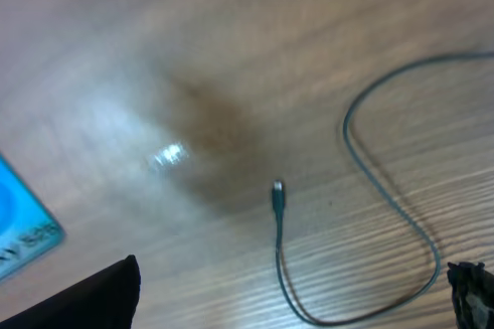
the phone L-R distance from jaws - left by 0.178 m
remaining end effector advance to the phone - 0.096 m
